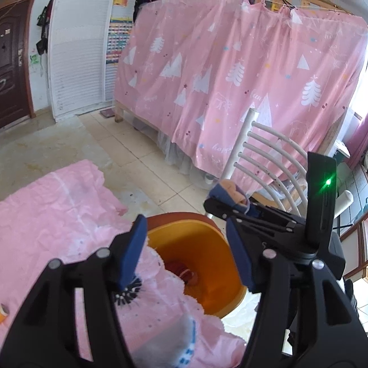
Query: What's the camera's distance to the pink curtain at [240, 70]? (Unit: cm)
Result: 90.1 centimeters
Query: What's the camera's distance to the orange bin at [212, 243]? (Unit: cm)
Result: 39.0 centimeters
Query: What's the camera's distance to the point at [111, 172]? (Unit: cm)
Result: 133.1 centimeters
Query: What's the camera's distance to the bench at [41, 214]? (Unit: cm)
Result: 19.3 centimeters
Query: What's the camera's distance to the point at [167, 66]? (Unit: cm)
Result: 116.4 centimeters
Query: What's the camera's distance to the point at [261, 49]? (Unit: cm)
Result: 74.6 centimeters
